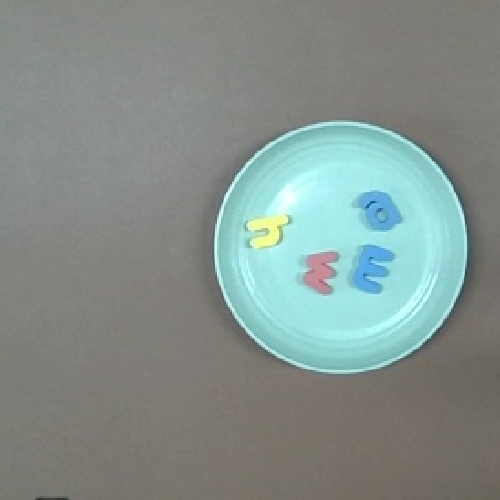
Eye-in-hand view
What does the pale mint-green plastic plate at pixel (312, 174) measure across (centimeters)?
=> 20.1 centimeters
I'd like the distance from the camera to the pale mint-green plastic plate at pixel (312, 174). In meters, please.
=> 0.576 meters
